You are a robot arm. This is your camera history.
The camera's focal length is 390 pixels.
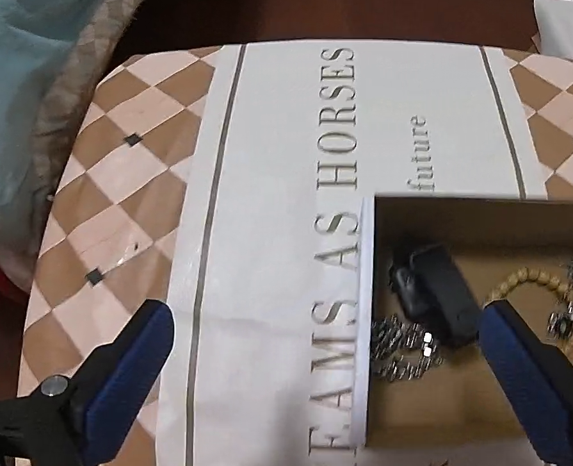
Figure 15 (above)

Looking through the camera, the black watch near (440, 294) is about 18.0 cm away.
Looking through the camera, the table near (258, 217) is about 26.6 cm away.
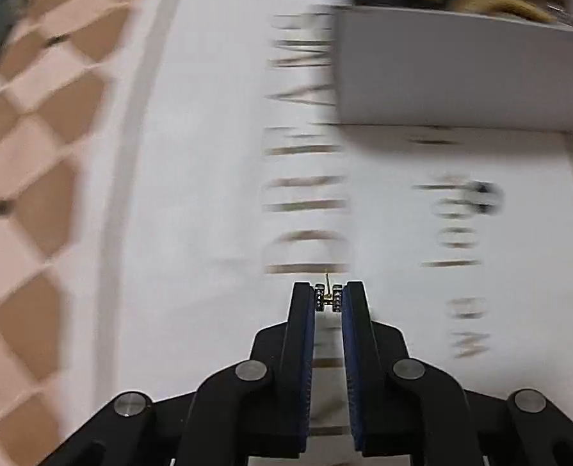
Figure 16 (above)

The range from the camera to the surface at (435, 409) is 6.2 cm.
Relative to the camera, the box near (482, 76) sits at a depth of 12.9 cm.
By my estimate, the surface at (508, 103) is 14.4 cm from the camera.
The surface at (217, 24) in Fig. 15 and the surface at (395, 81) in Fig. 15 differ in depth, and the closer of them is the surface at (395, 81) in Fig. 15.
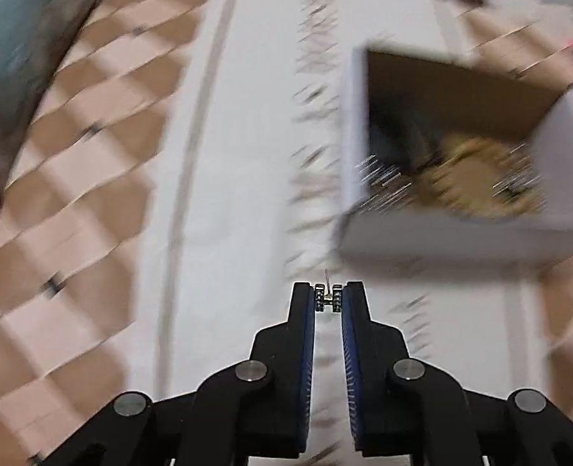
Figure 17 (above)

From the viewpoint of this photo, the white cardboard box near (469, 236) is 19.9 cm away.
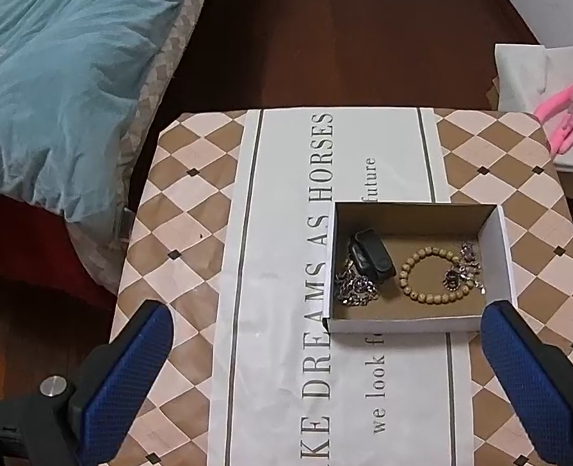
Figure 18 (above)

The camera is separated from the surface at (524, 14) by 110.4 cm.
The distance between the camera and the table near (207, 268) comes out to 44.6 cm.
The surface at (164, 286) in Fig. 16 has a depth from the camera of 15.6 cm.
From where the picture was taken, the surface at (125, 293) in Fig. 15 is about 25.5 cm away.
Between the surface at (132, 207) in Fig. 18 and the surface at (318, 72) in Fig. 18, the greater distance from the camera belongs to the surface at (318, 72) in Fig. 18.
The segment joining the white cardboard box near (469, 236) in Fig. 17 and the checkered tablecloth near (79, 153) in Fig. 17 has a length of 27.0 cm.
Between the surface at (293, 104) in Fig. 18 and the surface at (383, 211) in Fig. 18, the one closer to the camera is the surface at (383, 211) in Fig. 18.
